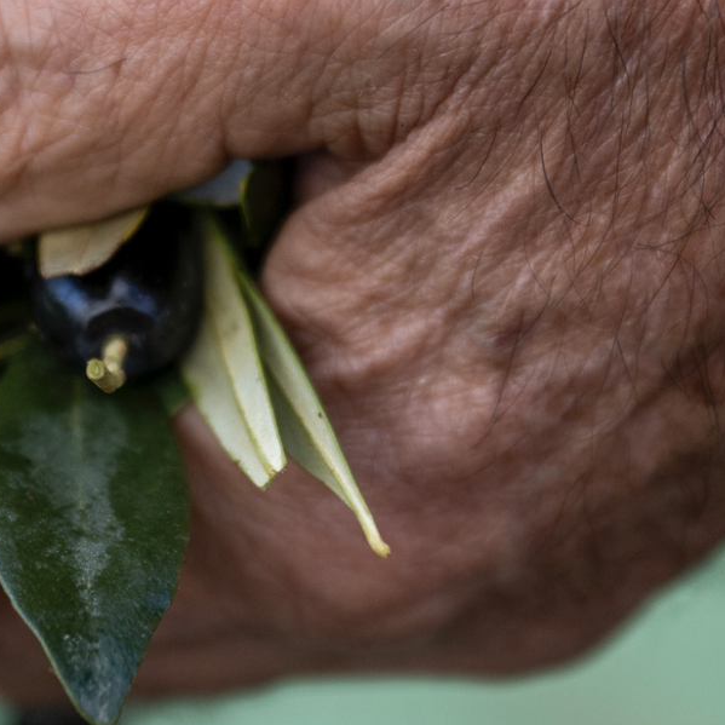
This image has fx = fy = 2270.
> From where this photo was taken, how far away is the black olive at pixel (125, 301) in mm?
approximately 209 millimetres
> Width across the black olive at pixel (125, 301), please. I need it in mm.
approximately 16 millimetres
